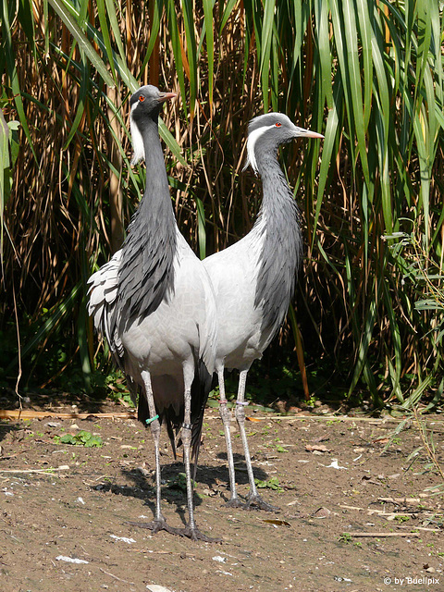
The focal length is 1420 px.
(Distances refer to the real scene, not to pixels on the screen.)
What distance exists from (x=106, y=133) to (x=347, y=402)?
3.29 m

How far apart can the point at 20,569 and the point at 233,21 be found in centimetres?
653

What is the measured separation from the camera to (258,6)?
823cm

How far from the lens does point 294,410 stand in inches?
459

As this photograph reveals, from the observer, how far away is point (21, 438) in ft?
29.0

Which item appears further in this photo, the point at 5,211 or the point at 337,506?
the point at 5,211

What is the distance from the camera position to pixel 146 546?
222 inches

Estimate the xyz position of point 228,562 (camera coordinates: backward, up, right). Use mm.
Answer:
(-5617, -1057, 24)

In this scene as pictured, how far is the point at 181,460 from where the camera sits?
8922mm

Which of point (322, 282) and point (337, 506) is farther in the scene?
point (322, 282)

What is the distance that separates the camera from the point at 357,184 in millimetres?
10922

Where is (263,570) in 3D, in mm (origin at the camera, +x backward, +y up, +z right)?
(-5590, -1081, 162)

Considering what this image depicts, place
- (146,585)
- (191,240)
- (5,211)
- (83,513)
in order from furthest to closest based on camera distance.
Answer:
(191,240) > (5,211) > (83,513) > (146,585)

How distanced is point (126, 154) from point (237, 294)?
399 cm

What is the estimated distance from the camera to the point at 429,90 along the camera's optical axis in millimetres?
8055

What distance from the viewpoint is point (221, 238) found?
1202 cm

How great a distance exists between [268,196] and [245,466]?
1935mm

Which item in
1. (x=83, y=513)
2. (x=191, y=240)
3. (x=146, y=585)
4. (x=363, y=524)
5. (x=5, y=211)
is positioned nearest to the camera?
(x=146, y=585)

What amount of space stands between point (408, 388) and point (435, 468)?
3529mm

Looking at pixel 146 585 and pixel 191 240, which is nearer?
pixel 146 585

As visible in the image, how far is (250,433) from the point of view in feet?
33.6

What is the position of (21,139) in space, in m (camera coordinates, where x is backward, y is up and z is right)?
(-10.08, 1.11, -1.42)

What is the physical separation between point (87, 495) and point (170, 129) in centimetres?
463
